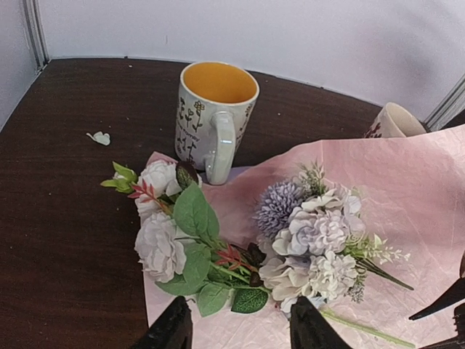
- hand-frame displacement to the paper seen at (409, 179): Right: 0.249 meters, down: 0.035 meters and forward: 0.214 meters
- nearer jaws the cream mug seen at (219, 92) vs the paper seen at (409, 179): The cream mug
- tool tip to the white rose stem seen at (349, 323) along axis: 0.092 meters
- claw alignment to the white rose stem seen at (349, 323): Right: 0.137 meters and down: 0.178 meters
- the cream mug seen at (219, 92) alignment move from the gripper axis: Left: 0.029 meters and up: 0.067 meters
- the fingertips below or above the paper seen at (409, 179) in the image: Below
